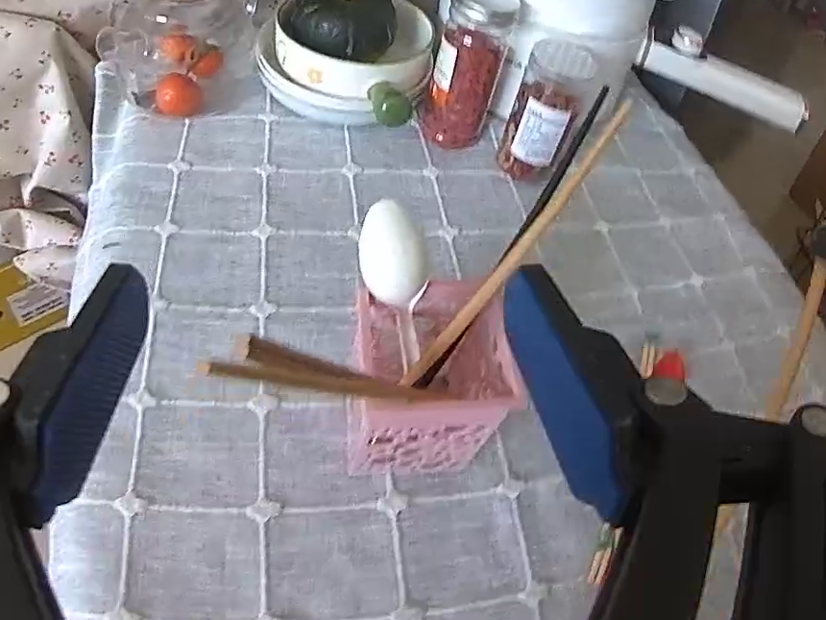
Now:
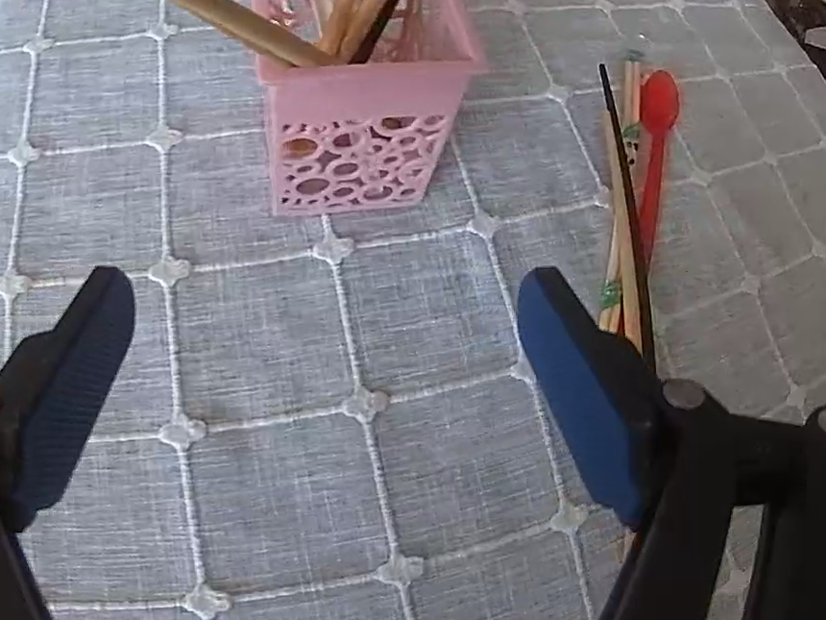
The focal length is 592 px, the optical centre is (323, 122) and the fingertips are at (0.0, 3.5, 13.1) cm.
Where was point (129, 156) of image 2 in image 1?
[233, 415]
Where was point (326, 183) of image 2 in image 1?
[394, 458]
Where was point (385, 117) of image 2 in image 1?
[447, 426]
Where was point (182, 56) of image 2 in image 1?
[279, 334]
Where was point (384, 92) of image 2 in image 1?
[449, 414]
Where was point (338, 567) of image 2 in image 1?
out of view
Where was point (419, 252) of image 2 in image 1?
[457, 507]
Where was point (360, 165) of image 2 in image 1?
[422, 450]
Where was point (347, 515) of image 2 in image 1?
out of view
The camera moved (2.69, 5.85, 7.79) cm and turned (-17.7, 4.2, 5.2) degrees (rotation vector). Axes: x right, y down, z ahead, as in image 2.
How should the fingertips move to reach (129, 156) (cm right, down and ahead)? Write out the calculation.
Match in image 1: (233, 415)
Lens distortion: significant, but it mostly cancels in the depth
Without the rotation = (233, 415) rotated by (17.7, -4.2, -5.2) degrees = (216, 222)
Disparity in x = 216 - 129 = 87 px
Pixels from centre = 216 - 323 = -107 px
Depth = (focal length · move right - pixels from centre · move ahead) / disparity = (592 · 2.69 - (-107) · 7.79) / 87 = (1592.48 - (-833.53)) / 87 = 2426.01 / 87 = 27.9 cm
Right of the camera ≈ -9.5 cm
Down from the camera ≈ 1.7 cm
Offset = (right, down, depth) - fingertips = (-9.5, 1.7, 27.9) - (0.0, 3.5, 13.1) = (-9.5, -1.8, 14.8) cm
Is that point where the fingertips would close? no
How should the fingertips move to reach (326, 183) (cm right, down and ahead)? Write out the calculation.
Match in image 1: (394, 458)
Lens distortion: too large to triangulate
Depth by eye ≈ 24.3 cm
Right of the camera = (x - centre x) · depth / focal length = (326 - 323) · 24.3 / 592 = 0.1 cm
Down from the camera = (y - centre y) · depth / focal length = (183 - 122) · 24.3 / 592 = 2.5 cm
Offset = (right, down, depth) - fingertips = (0.1, 2.5, 24.3) - (0.0, 3.5, 13.1) = (0.1, -1.0, 11.2) cm
Is that point where the fingertips would close? no
